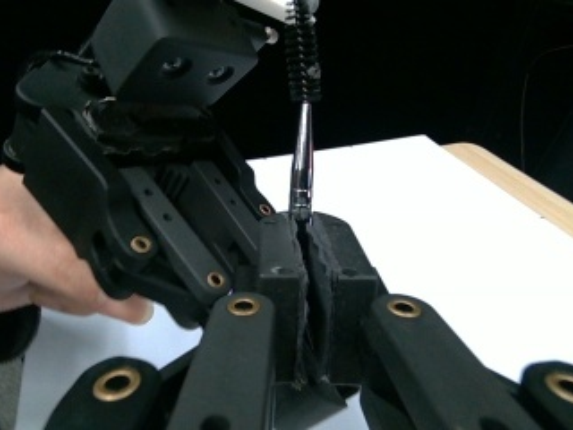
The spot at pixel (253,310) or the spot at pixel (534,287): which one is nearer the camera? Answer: the spot at pixel (253,310)
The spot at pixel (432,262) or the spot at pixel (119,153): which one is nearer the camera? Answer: the spot at pixel (119,153)
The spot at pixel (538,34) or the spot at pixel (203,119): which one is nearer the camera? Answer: the spot at pixel (203,119)
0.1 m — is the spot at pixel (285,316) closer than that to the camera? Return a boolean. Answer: true
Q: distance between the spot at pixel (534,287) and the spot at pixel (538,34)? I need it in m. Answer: 1.097 m
